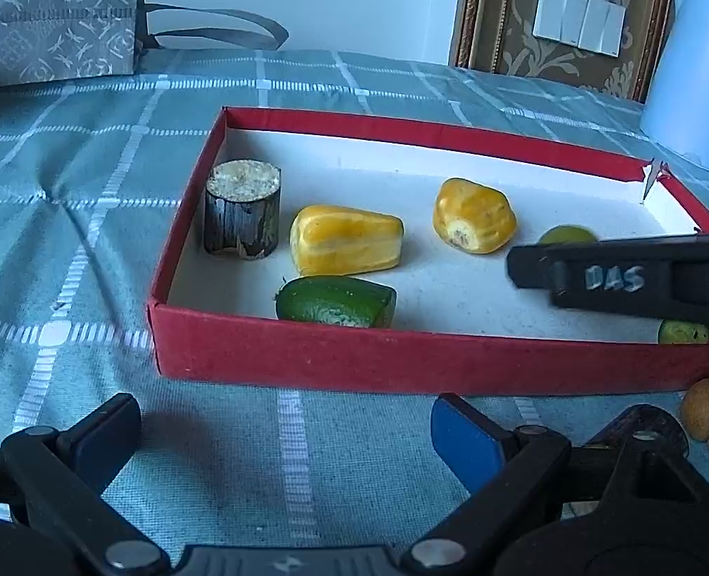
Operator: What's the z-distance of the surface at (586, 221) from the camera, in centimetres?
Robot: 31.5
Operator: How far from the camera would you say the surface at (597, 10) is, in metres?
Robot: 0.678
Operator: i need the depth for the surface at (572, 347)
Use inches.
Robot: 6.6
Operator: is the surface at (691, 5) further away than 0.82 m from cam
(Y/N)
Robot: N
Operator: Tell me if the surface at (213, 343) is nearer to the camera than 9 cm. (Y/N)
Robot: N
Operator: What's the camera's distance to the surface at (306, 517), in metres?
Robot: 0.140
